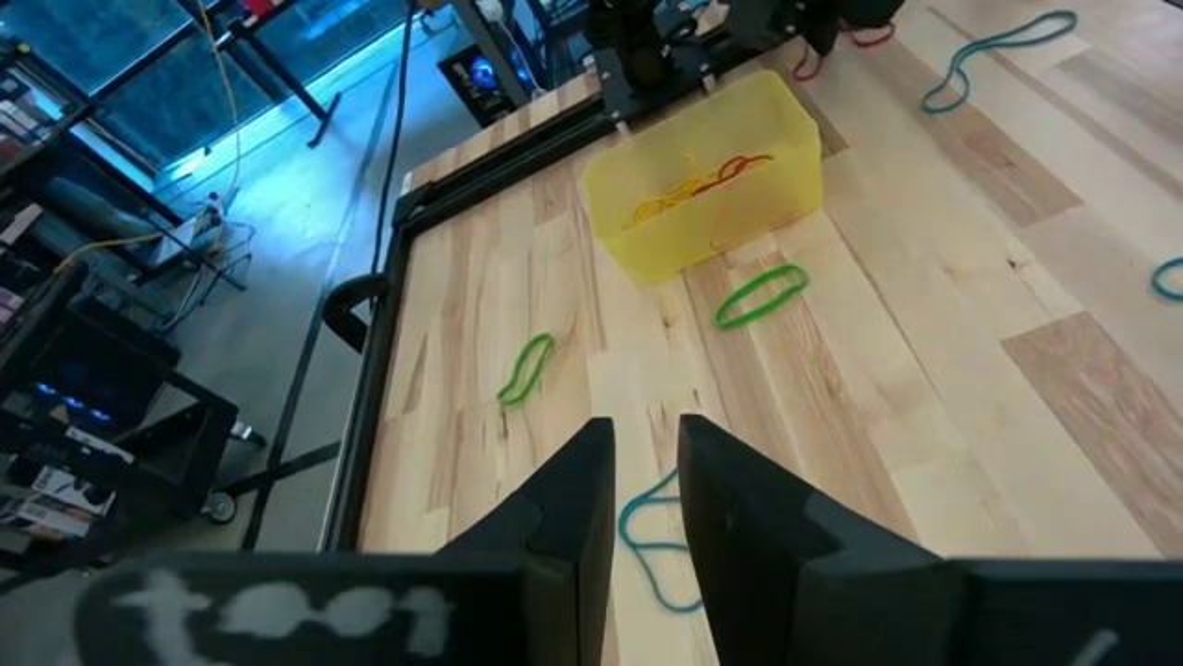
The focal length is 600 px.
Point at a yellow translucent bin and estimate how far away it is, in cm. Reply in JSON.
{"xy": [749, 121], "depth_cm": 53.8}
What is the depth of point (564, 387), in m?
0.493
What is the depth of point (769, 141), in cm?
54.4
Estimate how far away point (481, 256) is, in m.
0.680
